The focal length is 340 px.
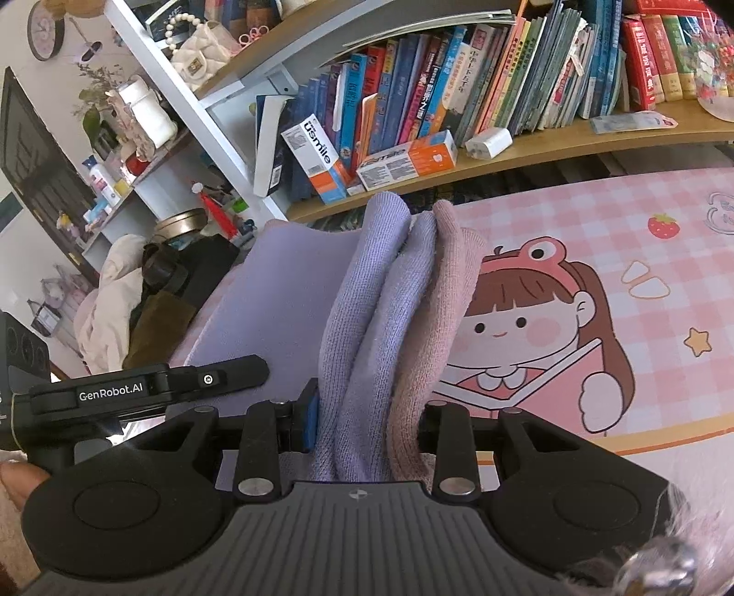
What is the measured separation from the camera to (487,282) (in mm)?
307

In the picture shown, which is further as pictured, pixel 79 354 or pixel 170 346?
pixel 79 354

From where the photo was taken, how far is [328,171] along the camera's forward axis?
49.6 cm

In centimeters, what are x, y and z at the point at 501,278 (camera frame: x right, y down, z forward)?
(13.7, -2.5, 30.1)

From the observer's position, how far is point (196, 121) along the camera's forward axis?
17.56 inches

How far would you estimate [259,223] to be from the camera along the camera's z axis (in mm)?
665

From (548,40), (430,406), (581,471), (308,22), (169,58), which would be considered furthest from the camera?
(169,58)

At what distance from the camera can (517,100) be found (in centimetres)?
36.1

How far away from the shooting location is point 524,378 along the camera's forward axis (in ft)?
0.727

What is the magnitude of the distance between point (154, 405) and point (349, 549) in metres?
0.124

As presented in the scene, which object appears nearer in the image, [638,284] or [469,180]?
[638,284]

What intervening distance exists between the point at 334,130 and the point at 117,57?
643 millimetres

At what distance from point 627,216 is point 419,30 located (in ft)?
1.109

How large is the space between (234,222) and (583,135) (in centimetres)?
66.8

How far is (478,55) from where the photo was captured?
34.4cm

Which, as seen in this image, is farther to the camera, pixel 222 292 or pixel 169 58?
pixel 222 292

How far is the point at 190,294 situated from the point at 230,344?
519mm

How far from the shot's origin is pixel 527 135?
38.7 centimetres

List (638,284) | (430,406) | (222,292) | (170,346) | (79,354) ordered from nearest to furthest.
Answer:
(430,406) < (638,284) < (170,346) < (222,292) < (79,354)

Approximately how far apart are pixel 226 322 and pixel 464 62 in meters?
0.430

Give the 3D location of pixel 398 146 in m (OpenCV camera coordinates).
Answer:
(0.064, -0.233, 0.463)

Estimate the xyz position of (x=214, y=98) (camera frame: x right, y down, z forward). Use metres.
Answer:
(-0.233, -0.344, 0.459)

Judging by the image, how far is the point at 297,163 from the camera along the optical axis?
1.853 ft
